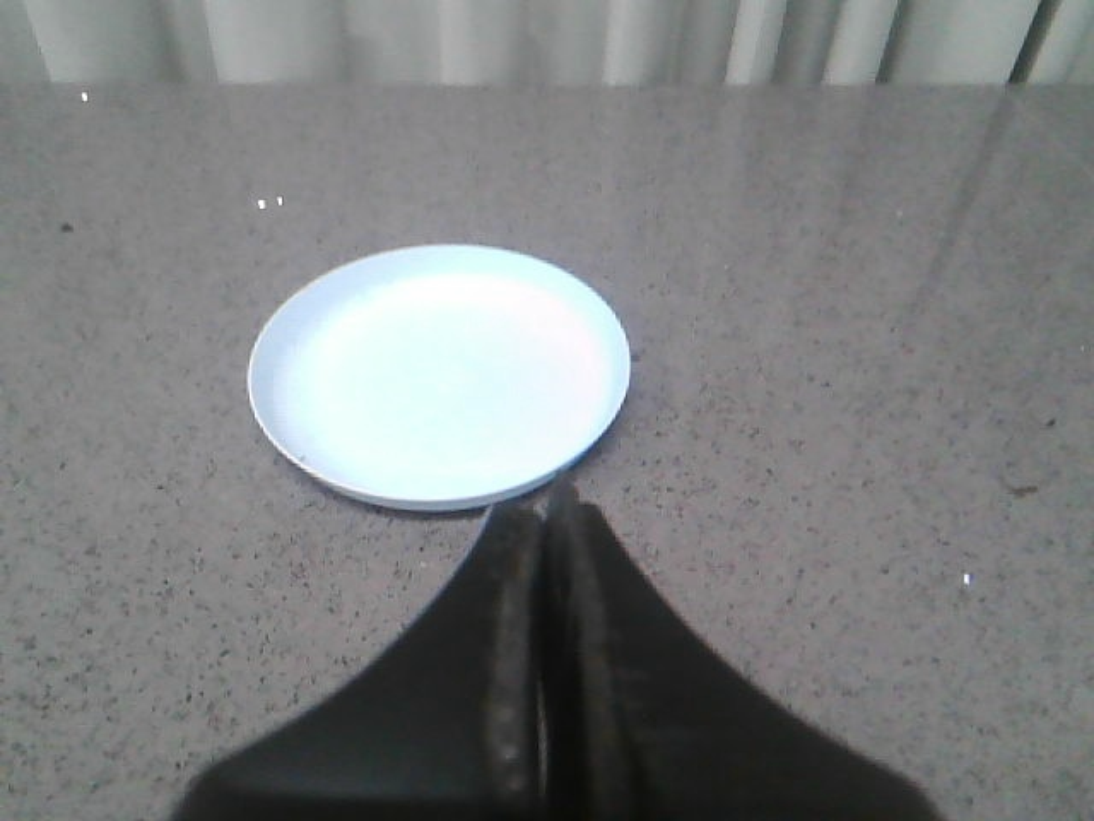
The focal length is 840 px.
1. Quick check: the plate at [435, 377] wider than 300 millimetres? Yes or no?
No
